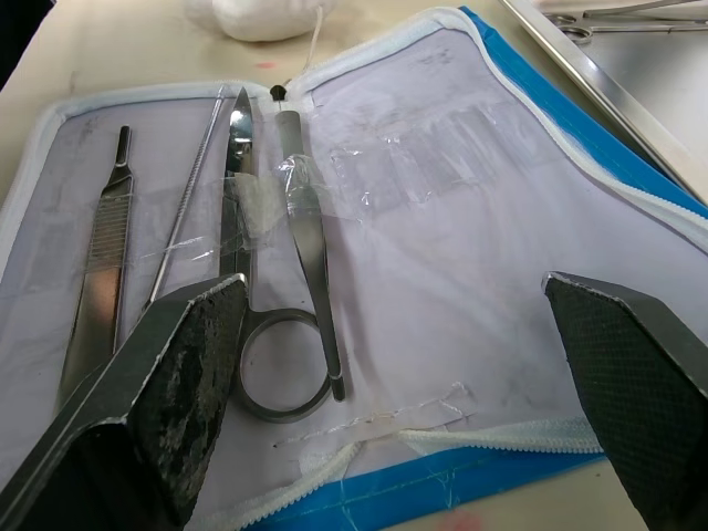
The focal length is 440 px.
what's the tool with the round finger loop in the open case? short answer scissors
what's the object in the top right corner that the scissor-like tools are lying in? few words a metal tray
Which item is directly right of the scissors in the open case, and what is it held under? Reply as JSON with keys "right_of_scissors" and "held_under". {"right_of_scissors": "tweezers", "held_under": "clear plastic strap"}
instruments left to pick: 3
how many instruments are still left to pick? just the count 3 instruments
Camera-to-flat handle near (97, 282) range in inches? 4.3
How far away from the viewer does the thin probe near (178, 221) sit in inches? 4.7
